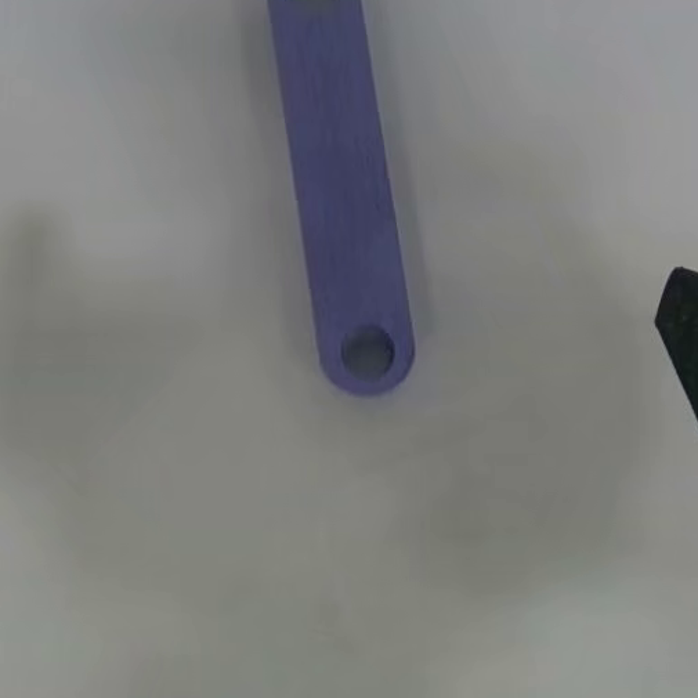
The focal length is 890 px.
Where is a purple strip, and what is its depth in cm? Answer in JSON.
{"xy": [340, 167], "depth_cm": 16.8}
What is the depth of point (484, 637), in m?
0.169
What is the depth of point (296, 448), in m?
0.174
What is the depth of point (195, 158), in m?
0.180
